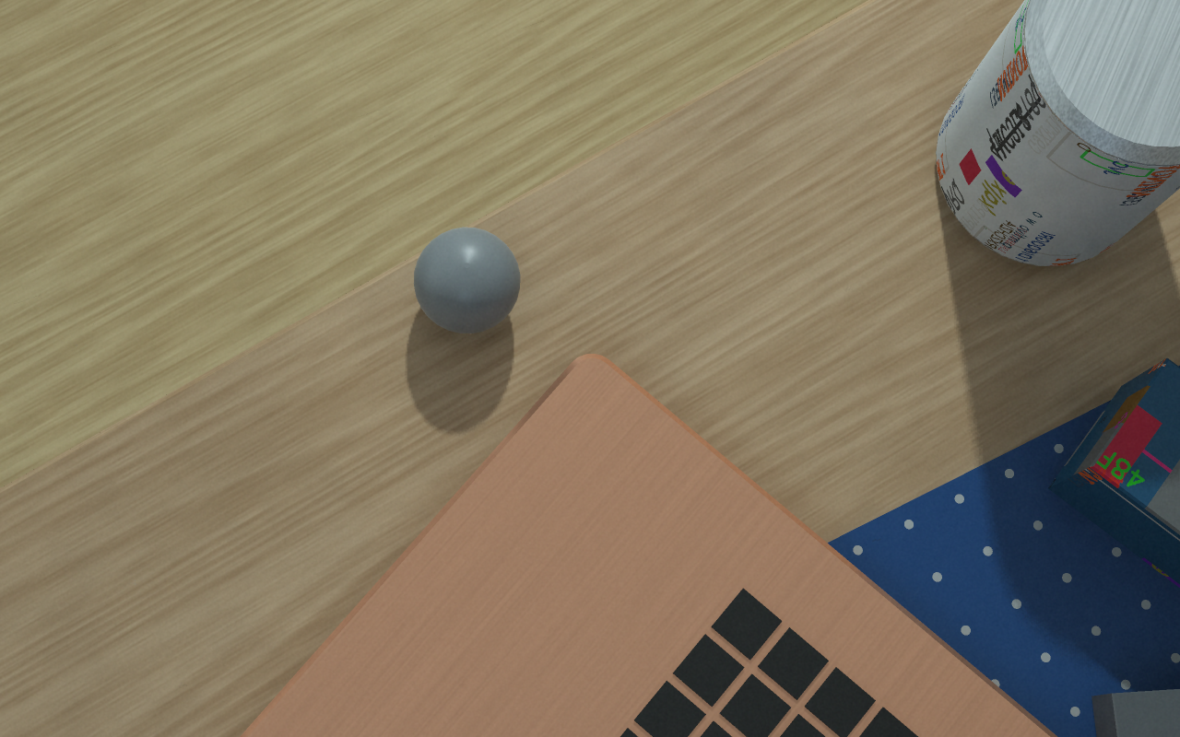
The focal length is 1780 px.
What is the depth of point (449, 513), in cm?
56.4
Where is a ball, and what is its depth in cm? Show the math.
Location: (466, 280)
Edges: (414, 280), (519, 280)
Size in pixels = 519 - 414 = 105 px
Physical size ≈ 3.3 cm
Depth = focal length * physical size / size in pixels = 1780 * 3.3 / 105 = 55.9 cm
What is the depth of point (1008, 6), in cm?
63.1
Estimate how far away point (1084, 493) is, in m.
0.571
